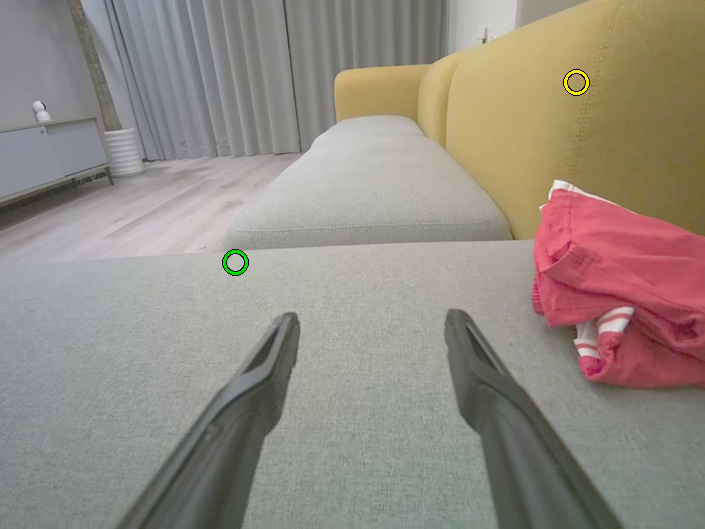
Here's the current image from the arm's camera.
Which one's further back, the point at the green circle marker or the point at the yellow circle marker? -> point at the yellow circle marker
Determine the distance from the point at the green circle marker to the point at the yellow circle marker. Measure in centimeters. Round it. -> 53
